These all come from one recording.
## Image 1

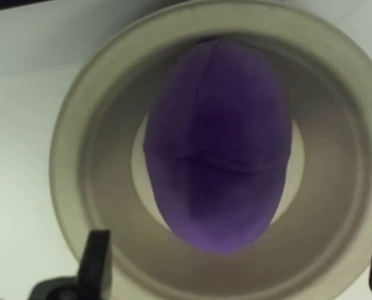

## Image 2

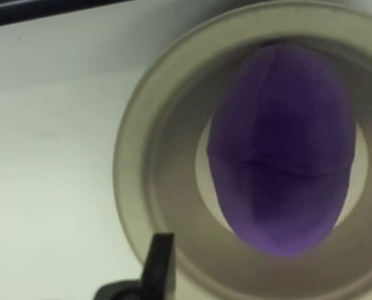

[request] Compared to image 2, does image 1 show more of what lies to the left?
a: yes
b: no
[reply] b
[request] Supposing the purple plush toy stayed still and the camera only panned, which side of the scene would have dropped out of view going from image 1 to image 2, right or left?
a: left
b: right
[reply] b
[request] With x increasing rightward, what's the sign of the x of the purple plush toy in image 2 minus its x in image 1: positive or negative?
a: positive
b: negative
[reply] a
